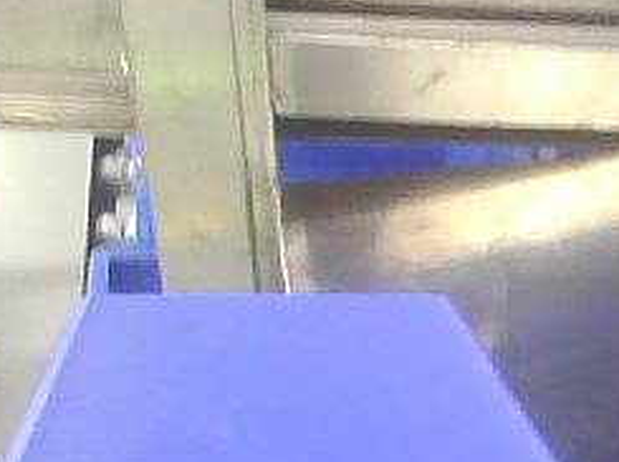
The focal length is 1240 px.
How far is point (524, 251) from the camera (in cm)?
53.8
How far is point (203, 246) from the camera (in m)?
0.611
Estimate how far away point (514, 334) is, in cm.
48.9
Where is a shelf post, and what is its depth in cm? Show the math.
Pixel: (185, 61)
Endpoints: (127, 55), (268, 41)
Size in pixels = √((268 - 127)² + (55 - 41)²) = 142 px
True size ≈ 6.3 cm
Depth = focal length × true size / size in pixels = 1240 × 6.3 / 142 = 55.0 cm
